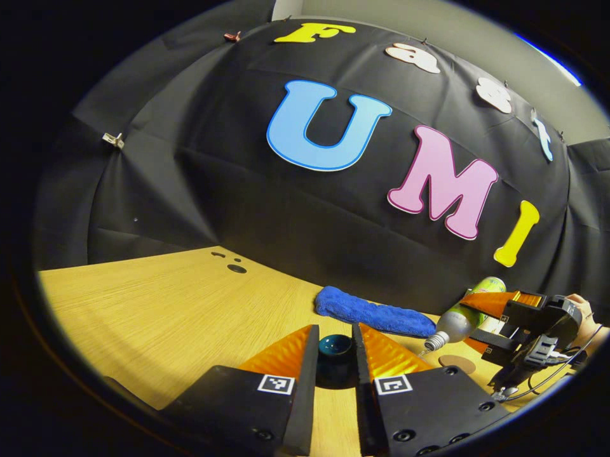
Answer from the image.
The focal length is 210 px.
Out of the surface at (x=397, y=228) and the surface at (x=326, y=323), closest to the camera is the surface at (x=326, y=323).
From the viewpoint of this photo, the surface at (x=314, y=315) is 0.422 meters away.
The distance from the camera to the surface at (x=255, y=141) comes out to 0.587 meters.
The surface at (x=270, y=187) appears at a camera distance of 0.611 meters.
